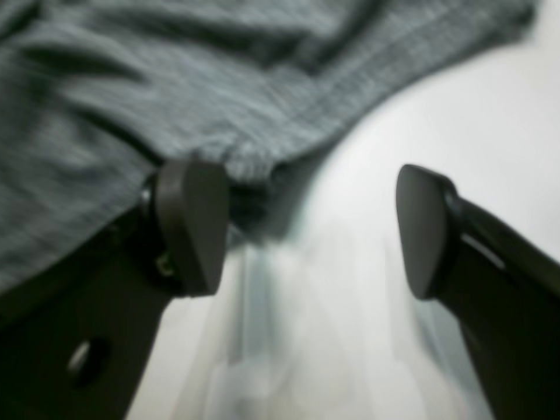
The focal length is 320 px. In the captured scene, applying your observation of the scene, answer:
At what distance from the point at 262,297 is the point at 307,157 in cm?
6.6

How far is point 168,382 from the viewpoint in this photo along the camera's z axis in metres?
0.142

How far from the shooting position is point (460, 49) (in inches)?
5.69

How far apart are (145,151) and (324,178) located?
0.249ft

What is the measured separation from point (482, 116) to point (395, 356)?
0.112 metres

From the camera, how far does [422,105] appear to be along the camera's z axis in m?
0.143

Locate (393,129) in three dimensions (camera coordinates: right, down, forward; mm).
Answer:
(53, -38, 144)

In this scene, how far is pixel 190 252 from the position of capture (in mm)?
83

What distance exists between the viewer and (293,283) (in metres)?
0.139

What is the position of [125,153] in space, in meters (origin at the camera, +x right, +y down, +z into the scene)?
(-0.063, -0.023, 0.138)

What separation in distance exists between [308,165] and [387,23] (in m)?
0.082

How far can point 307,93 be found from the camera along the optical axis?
15.4 cm

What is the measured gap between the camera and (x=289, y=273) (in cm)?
14.0

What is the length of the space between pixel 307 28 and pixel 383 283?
12.4 centimetres

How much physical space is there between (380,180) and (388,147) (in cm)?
1.6

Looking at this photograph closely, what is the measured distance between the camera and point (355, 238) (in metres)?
0.137

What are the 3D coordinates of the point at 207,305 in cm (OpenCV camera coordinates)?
(-3.2, 4.3, 14.6)

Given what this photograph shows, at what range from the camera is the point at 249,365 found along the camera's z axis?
136mm
